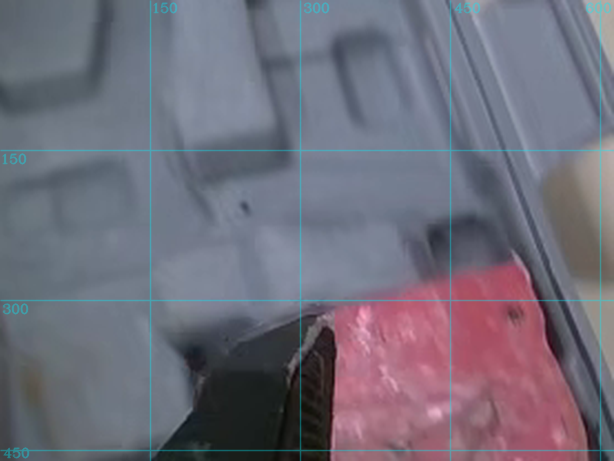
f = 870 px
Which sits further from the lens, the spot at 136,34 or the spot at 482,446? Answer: spot at 136,34
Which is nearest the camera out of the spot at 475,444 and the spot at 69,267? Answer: spot at 475,444
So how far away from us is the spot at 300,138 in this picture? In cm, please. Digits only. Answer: 18.1
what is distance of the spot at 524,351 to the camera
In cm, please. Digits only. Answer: 14.8
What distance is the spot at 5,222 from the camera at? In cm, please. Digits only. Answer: 17.2
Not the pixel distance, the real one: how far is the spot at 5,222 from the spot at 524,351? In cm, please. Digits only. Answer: 10.0
